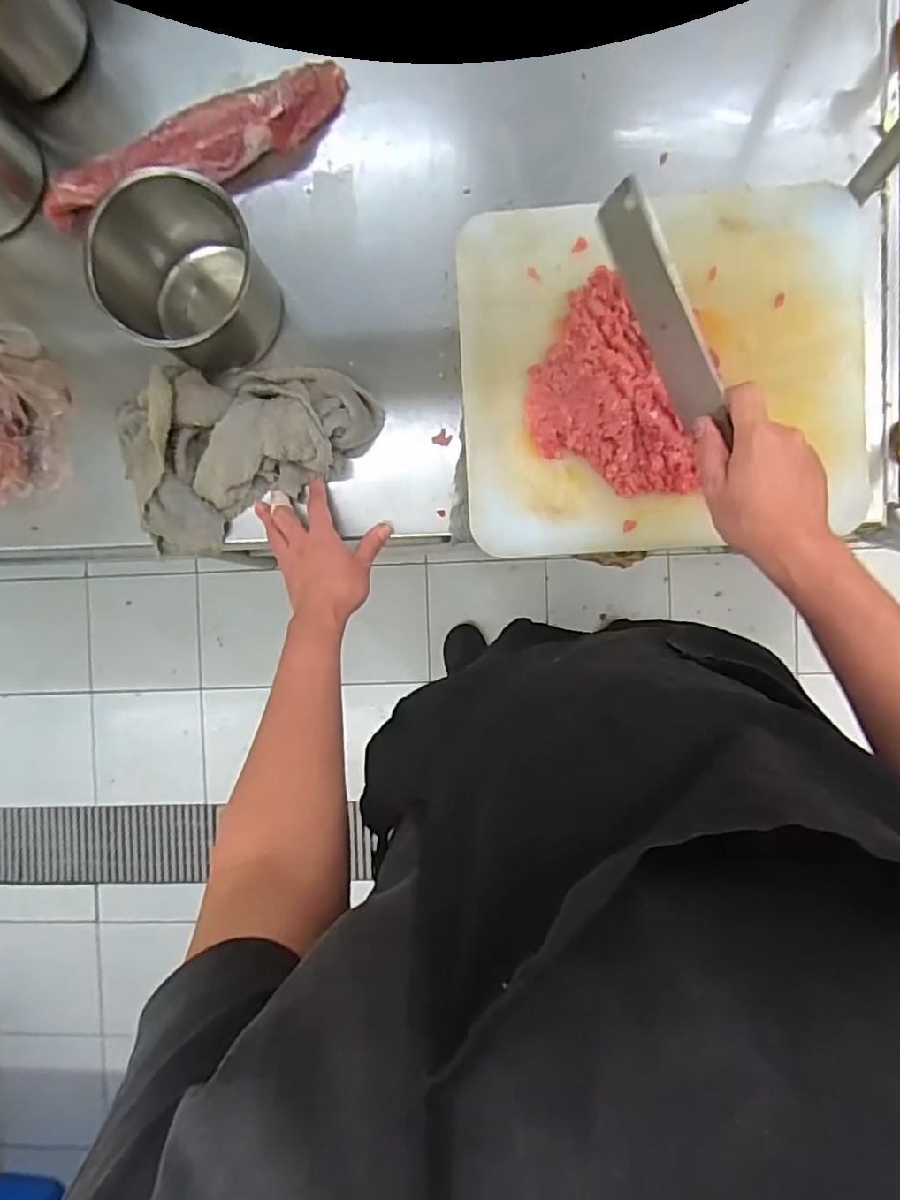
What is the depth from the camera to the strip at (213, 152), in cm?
63.5
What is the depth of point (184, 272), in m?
0.531
